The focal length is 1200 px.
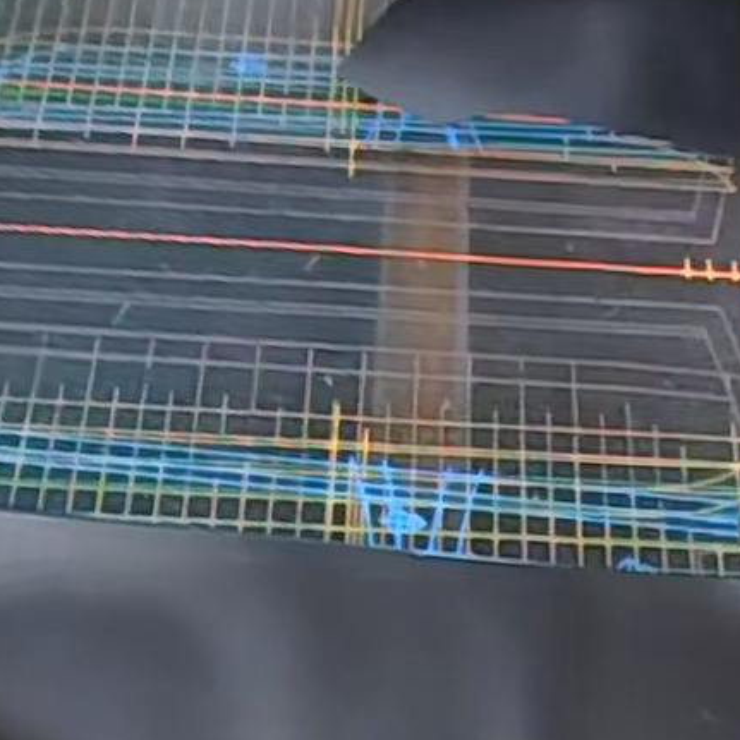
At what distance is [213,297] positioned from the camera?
1.531ft

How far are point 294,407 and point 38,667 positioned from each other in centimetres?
12.4

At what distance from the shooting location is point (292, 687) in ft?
1.320

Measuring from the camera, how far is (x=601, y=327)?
0.468 m

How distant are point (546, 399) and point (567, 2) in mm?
192

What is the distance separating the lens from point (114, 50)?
0.517m

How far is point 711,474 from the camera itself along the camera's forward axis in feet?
1.454

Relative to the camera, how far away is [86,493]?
0.432m

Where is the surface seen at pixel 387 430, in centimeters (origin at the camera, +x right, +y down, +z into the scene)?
(0.7, 2.2, 44.7)

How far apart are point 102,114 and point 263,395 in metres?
0.147

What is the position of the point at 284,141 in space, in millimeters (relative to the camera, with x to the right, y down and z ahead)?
(-36, -96, 500)

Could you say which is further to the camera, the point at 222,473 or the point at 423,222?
the point at 423,222

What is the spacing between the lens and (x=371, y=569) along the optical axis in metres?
0.423

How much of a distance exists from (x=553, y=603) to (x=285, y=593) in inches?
3.64

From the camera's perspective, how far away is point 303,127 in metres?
0.503

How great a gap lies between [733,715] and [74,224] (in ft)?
0.998

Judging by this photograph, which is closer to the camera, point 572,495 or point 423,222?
point 572,495

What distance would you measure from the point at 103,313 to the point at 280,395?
0.076m

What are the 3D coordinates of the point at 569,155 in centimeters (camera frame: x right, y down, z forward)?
(8.5, -9.1, 50.1)

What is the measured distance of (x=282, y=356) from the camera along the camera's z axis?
1.502ft
